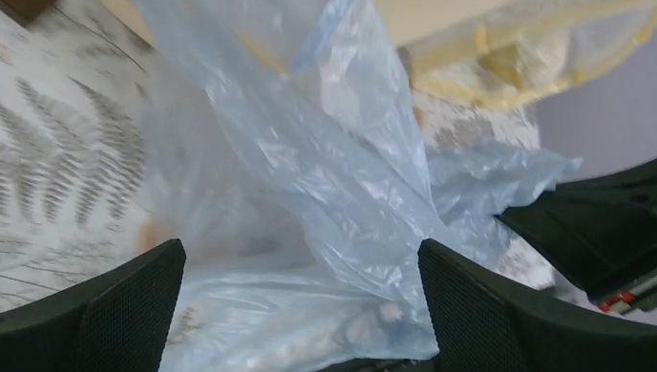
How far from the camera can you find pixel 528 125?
69.1 cm

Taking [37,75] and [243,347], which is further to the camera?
[243,347]

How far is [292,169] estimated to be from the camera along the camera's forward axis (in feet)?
0.67

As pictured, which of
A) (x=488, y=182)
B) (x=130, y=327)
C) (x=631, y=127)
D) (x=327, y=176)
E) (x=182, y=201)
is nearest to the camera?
(x=130, y=327)

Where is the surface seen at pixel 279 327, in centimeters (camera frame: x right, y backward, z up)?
(-4.2, -33.9, -11.8)

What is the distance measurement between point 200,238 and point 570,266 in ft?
0.84

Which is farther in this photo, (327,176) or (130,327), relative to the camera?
(327,176)

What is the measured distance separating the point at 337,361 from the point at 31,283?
0.26 meters

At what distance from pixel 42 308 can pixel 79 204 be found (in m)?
0.21

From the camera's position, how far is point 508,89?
606 millimetres

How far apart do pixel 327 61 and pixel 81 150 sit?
0.19 meters

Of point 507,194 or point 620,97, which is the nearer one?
point 507,194

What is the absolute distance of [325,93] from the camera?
190 mm

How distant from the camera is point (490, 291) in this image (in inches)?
3.74

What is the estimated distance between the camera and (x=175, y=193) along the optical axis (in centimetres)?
30.4

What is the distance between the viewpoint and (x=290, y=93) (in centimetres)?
19.2

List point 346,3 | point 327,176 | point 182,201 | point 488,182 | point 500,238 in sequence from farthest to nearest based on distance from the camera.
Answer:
point 182,201 > point 500,238 > point 488,182 > point 327,176 > point 346,3

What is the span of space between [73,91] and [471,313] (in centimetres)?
28.1

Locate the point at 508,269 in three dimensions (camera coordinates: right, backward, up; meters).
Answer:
(0.261, -0.606, -0.122)

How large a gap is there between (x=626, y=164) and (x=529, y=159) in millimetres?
572

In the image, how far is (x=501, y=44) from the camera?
0.41 m

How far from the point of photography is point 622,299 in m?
0.25

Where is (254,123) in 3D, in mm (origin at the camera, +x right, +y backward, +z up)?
(-36, -197, 30)
